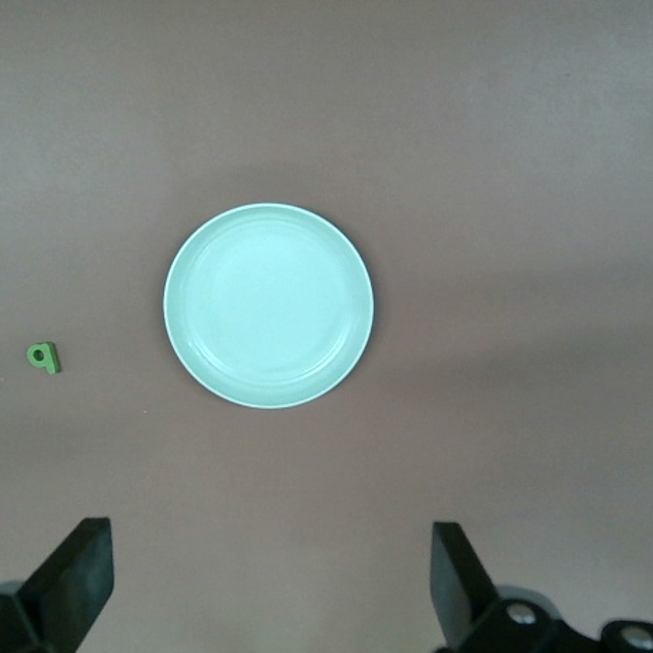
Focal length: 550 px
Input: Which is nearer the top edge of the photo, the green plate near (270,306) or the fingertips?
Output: The green plate near (270,306) is closer to the top edge than the fingertips.
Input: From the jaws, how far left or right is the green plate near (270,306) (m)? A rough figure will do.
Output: 0.03 meters left, roughly.
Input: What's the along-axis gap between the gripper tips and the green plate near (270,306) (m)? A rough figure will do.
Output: About 0.38 meters along the axis.
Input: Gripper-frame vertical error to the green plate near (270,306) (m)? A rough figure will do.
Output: It's 0.05 meters up.
